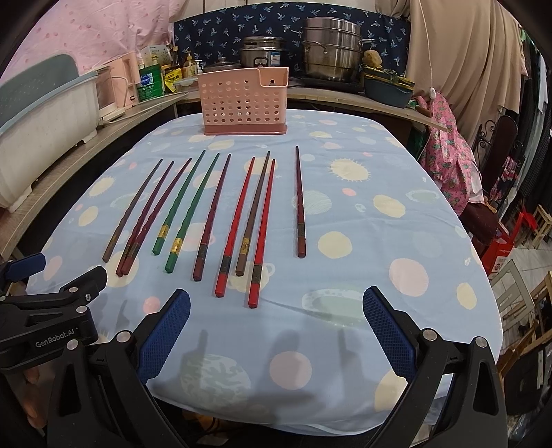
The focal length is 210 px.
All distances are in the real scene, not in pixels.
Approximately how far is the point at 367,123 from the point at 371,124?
0.01 m

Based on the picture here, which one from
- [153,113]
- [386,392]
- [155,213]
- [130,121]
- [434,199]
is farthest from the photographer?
[153,113]

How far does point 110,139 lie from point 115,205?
24.3 cm

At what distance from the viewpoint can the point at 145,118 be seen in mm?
458

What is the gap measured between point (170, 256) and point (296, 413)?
17.6 cm

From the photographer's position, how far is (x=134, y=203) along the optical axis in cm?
26.3

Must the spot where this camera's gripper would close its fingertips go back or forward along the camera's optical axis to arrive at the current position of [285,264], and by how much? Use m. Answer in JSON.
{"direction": "forward", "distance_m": 0.065}

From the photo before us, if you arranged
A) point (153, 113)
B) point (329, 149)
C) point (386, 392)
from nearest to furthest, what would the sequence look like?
point (386, 392), point (329, 149), point (153, 113)

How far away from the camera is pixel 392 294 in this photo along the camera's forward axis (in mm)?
168

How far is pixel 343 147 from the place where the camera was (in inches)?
14.62

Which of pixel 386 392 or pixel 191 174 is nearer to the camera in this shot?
pixel 386 392

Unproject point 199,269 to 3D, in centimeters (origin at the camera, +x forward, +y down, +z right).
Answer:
(18.5, 3.5, -7.1)

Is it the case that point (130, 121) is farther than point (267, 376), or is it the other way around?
point (130, 121)

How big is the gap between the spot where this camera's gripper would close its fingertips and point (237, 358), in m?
0.06

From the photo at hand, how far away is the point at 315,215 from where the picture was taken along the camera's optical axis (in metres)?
0.24

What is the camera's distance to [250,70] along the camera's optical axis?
31.8 centimetres

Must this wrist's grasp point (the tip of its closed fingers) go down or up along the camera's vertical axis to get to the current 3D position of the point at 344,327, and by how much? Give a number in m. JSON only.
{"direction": "down", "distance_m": 0.039}

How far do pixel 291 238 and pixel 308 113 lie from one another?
479 mm

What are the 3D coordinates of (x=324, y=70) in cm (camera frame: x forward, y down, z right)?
(71.7, -70.2, 20.5)

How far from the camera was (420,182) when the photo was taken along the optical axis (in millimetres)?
298

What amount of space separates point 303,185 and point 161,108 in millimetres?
568

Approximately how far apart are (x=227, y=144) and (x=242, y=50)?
2.683 feet

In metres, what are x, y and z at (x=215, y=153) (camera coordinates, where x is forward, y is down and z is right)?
(0.353, -0.139, -0.111)

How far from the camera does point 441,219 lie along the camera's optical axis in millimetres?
237

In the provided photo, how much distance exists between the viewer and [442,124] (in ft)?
2.26

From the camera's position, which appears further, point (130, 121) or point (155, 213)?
point (130, 121)

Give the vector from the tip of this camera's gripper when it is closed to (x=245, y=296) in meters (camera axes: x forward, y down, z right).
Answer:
(0.043, 0.018, -0.028)
